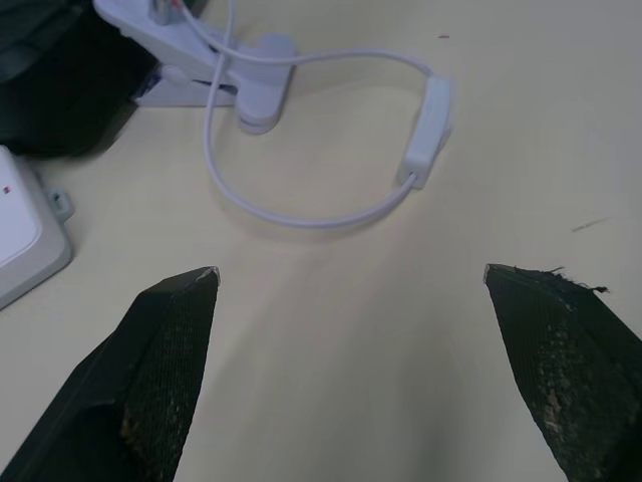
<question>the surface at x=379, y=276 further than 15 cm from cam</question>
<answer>Yes</answer>
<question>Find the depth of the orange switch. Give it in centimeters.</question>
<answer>Not in view</answer>
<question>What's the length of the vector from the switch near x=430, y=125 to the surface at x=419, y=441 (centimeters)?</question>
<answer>Around 14.0 cm</answer>
